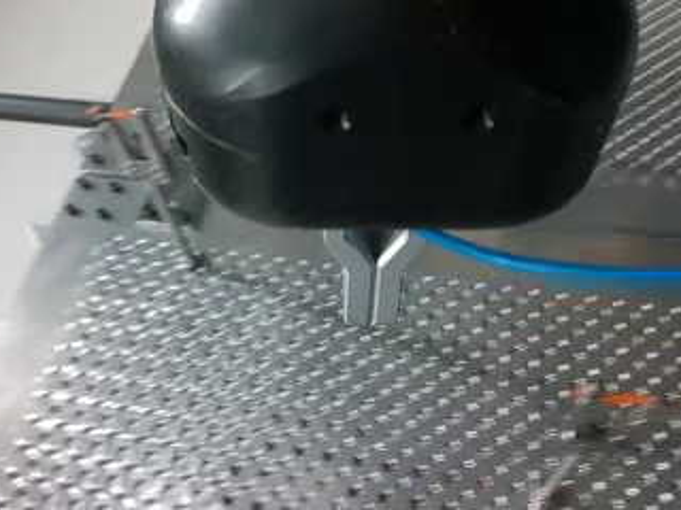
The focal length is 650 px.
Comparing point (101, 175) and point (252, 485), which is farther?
point (101, 175)

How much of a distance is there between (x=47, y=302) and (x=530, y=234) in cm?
39.2

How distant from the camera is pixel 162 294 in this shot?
51.3cm

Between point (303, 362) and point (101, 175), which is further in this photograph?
point (101, 175)

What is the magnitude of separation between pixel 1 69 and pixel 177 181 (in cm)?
150.1

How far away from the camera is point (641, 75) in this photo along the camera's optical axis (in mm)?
626

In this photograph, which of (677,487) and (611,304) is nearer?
(677,487)

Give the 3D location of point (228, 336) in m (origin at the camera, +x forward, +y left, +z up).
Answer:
(0.488, 0.085, -0.062)

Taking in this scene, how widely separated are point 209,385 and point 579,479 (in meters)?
0.257

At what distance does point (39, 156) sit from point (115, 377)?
51.41 inches

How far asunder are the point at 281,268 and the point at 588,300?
0.236 metres

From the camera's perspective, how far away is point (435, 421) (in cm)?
44.1

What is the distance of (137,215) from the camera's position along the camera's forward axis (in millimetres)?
558

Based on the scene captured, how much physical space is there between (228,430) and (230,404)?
19 mm

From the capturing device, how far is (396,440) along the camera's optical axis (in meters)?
0.435

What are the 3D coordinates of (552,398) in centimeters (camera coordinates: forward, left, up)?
(44.7, -14.5, -9.8)

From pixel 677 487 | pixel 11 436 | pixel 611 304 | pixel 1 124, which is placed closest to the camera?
pixel 677 487

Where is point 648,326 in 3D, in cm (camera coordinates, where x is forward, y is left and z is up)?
(47.5, -22.1, -5.2)

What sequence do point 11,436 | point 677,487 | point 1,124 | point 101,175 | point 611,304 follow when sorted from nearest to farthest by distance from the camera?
point 677,487
point 11,436
point 611,304
point 101,175
point 1,124

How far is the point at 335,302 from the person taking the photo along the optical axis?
0.500 meters

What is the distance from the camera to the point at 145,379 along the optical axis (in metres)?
0.472

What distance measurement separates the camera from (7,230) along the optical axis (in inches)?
58.09

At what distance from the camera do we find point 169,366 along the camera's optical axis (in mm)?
476
